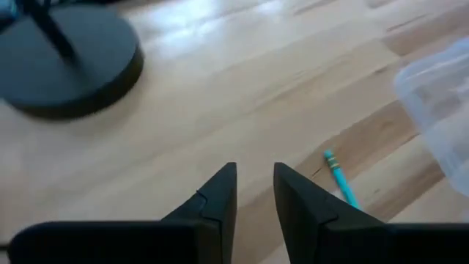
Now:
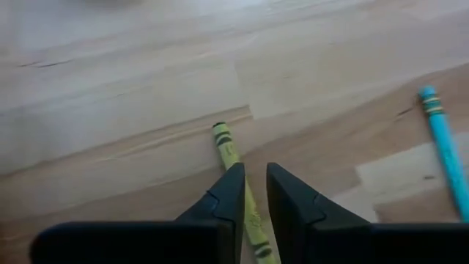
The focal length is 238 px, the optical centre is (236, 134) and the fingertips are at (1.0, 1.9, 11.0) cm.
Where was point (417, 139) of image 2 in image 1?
[329, 189]
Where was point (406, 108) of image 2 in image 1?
[318, 168]
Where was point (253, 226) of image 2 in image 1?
out of view
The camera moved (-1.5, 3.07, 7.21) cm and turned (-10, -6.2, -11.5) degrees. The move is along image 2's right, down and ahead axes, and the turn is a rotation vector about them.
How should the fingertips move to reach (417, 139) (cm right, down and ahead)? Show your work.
In image 1: (329, 189)
Lens distortion: small
Without the rotation = (329, 189) rotated by (10, 6.2, 11.5) degrees = (347, 168)
Shift in x = 347 − 417 = -70 px
Pixels from centre = 347 − 236 = 111 px
Depth = (focal length × move right − pixels from centre × move ahead) ÷ shift = (238 × (-1.5) − 111 × 7.21) ÷ (-70) = (-357 − 800.31) ÷ (-70) = -1157.31 ÷ (-70) = 16.5 cm
Right of the camera ≈ 12.7 cm
Down from the camera ≈ 0.4 cm
From the fingertips = (right, down, depth) − fingertips = (12.7, 0.4, 16.5) − (1.0, 1.9, 11.0) = (11.7, -1.5, 5.5) cm
If I closed now, would that point be between the fingertips? no
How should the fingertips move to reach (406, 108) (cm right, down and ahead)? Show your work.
In image 1: (318, 168)
Lens distortion: small
Without the rotation = (318, 168) rotated by (10, 6.2, 11.5) degrees = (342, 146)
Shift in x = 342 − 406 = -64 px
Pixels from centre = 342 − 236 = 106 px
Depth = (focal length × move right − pixels from centre × move ahead) ÷ shift = (238 × (-1.5) − 106 × 7.21) ÷ (-64) = (-357 − 764.26) ÷ (-64) = -1121.26 ÷ (-64) = 17.5 cm
Right of the camera ≈ 12.7 cm
Down from the camera ≈ -1.9 cm
From the fingertips = (right, down, depth) − fingertips = (12.7, -1.9, 17.5) − (1.0, 1.9, 11.0) = (11.7, -3.8, 6.5) cm
If I closed now, would that point be between the fingertips? no
